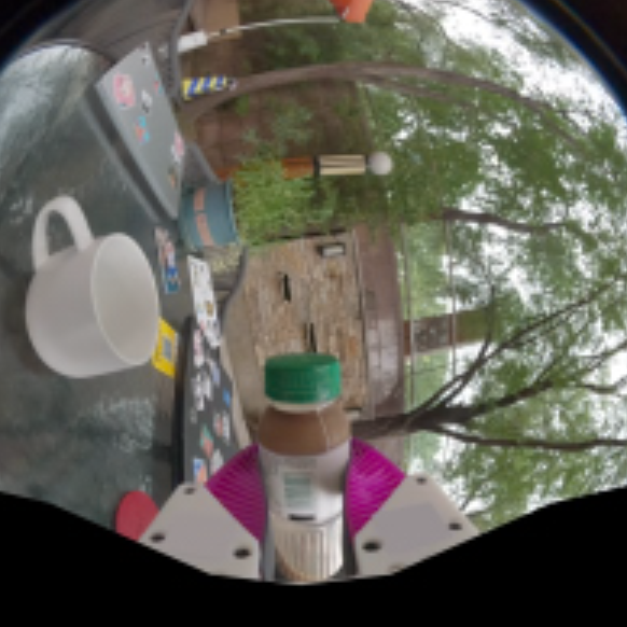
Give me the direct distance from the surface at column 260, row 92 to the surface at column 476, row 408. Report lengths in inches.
203.8 in
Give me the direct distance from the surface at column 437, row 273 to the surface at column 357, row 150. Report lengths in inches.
71.9 in
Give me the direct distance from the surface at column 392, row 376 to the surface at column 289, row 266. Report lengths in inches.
78.2 in
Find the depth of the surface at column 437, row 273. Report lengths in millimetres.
3415 mm
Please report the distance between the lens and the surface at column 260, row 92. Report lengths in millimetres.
2657 mm
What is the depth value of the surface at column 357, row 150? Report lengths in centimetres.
273.9 cm
